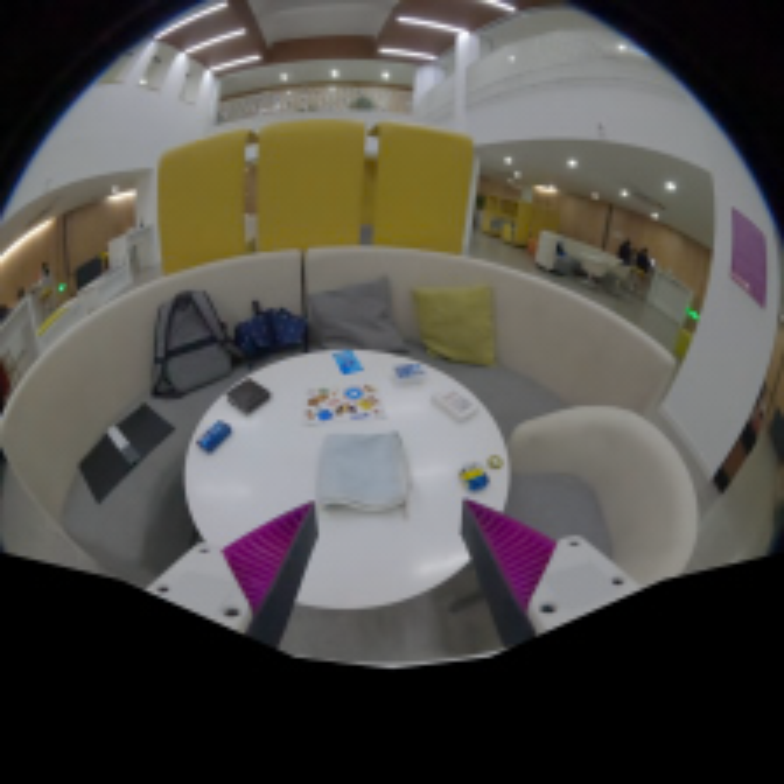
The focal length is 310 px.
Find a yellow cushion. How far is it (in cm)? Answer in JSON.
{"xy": [460, 323], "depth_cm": 147.3}
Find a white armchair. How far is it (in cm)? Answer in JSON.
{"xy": [642, 488], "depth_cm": 68.5}
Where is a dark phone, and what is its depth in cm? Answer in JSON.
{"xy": [246, 397], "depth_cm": 79.5}
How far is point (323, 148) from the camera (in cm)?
114.6
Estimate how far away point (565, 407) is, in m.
1.311
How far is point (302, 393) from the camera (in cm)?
86.0
